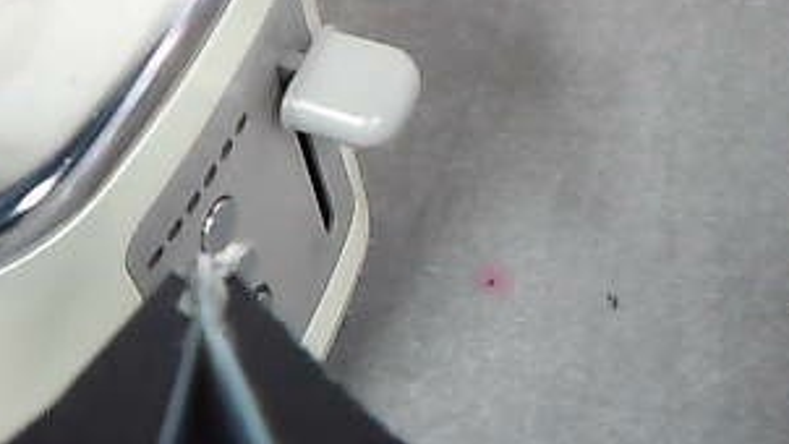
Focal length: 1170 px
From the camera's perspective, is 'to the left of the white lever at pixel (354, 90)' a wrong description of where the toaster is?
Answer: No
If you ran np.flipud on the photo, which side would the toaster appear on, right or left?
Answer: Left
